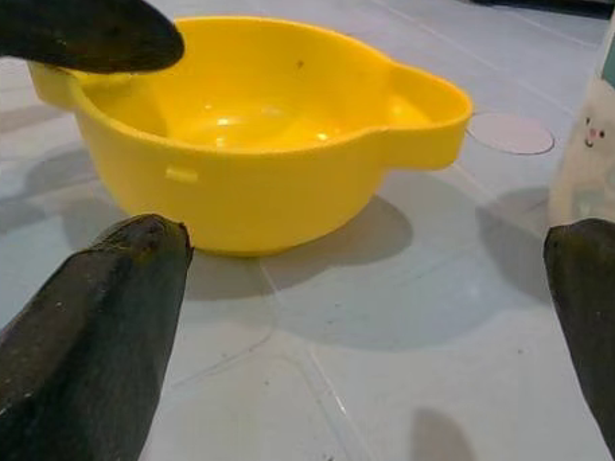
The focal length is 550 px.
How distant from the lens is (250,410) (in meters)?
0.142

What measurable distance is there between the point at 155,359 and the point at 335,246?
0.390 feet

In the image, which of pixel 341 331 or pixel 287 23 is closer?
pixel 341 331

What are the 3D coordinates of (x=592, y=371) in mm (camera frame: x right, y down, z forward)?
(45, 22, 82)

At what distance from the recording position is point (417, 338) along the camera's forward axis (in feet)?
0.540

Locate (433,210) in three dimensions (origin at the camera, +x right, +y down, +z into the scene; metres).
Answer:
(0.052, -0.008, 0.219)

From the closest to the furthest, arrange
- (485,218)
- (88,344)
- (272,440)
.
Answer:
(88,344), (272,440), (485,218)

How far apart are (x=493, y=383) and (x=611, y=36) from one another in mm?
107

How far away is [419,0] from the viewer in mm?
467

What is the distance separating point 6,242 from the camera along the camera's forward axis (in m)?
0.191

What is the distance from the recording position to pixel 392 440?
0.137 metres

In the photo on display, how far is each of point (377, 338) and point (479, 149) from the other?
0.451 ft

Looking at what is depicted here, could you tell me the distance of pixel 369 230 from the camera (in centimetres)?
20.7

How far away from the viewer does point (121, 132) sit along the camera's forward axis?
0.142m

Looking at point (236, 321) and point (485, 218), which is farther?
point (485, 218)

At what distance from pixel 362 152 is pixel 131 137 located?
0.062 meters

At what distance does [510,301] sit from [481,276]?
1.4 centimetres

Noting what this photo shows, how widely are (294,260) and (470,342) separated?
65 millimetres

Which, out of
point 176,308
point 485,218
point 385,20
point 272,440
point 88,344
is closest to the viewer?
point 88,344

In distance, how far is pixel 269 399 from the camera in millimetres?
145

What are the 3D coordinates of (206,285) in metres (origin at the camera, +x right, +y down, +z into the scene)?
(-0.033, 0.018, 0.178)

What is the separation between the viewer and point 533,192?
0.233 m

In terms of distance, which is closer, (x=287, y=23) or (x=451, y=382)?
(x=451, y=382)
